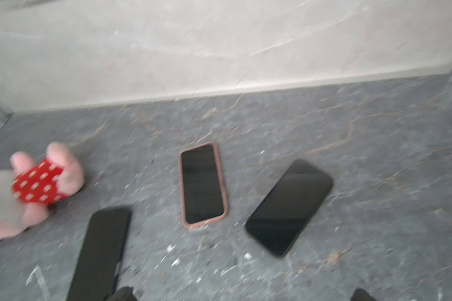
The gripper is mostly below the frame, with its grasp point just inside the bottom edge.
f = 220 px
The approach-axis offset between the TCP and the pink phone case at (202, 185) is 0.273 metres.
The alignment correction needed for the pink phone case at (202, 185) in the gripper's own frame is 0.078 metres to the left and 0.101 metres down.
